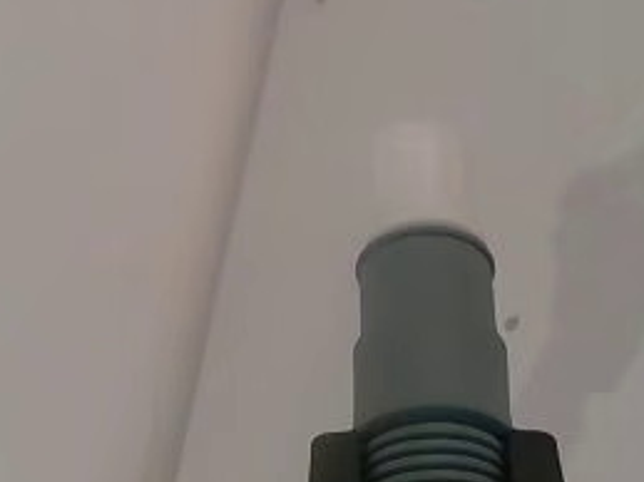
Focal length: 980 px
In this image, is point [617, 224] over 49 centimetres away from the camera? no
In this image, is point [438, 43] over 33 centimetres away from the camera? yes
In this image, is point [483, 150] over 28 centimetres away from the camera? yes
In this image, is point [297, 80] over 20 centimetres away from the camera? yes
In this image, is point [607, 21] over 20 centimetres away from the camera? yes
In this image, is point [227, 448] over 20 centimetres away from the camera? yes
